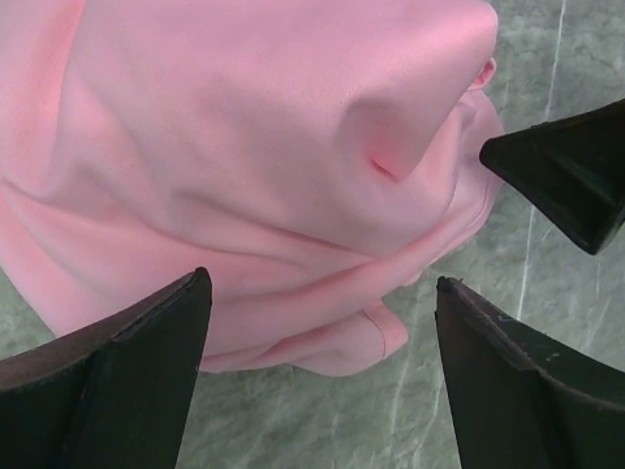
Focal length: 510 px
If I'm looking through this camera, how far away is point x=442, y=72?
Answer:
6.3 inches
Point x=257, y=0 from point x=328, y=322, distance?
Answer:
5.3 inches
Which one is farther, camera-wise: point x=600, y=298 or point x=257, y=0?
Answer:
Point x=600, y=298
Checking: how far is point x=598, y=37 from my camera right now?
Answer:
14.5 inches
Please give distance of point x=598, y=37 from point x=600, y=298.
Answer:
7.8 inches
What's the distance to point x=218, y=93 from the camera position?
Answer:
6.3 inches
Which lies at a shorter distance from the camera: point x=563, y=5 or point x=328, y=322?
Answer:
Point x=328, y=322
